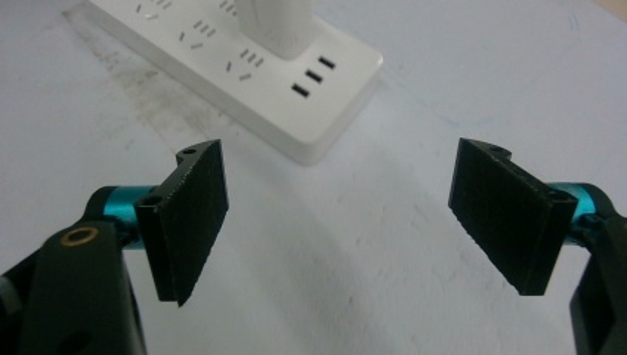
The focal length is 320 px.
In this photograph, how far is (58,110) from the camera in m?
0.22

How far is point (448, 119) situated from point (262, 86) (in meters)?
0.13

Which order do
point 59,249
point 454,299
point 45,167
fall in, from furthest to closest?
point 45,167 > point 454,299 > point 59,249

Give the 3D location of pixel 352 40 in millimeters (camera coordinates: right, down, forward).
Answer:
(27, -92, 213)

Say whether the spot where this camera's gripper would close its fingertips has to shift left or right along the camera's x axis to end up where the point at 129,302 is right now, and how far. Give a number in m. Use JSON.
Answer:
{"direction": "left", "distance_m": 0.040}

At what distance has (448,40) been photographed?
257 millimetres

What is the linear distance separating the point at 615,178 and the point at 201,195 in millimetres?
263

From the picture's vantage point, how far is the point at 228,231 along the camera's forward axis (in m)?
0.19

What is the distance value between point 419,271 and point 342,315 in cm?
5.2

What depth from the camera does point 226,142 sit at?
0.22 m

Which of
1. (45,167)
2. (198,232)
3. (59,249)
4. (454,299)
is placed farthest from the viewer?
(45,167)

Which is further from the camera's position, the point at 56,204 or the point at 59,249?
the point at 56,204

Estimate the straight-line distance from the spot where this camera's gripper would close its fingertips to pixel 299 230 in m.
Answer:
0.09

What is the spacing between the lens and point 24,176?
20.1cm

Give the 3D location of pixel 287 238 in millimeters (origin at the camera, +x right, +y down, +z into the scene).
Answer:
(-15, 36, 192)

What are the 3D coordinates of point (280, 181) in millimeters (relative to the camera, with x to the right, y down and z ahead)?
(-21, 2, 206)

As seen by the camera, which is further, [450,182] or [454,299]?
[450,182]

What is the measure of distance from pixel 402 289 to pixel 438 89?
0.486ft

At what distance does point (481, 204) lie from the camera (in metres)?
0.10

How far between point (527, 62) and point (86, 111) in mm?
329

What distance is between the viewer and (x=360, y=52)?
0.21m

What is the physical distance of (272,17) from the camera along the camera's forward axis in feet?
0.64

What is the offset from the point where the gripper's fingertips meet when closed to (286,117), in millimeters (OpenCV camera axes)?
(-24, -44, 77)

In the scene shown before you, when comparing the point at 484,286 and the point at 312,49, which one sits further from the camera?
the point at 312,49

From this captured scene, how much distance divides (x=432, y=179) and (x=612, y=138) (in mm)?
137

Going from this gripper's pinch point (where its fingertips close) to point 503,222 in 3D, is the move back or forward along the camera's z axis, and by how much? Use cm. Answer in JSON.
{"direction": "back", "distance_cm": 2.4}

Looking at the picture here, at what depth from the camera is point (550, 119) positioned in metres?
0.23
